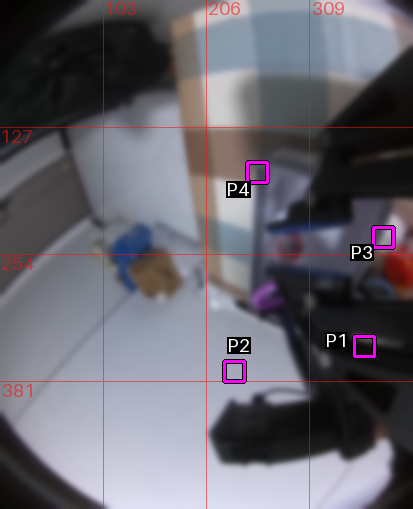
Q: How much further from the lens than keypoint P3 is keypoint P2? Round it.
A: About 28in
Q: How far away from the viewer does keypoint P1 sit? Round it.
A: About 2in
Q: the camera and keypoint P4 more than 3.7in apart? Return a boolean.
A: True
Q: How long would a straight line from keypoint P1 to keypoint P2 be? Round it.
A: About 39in
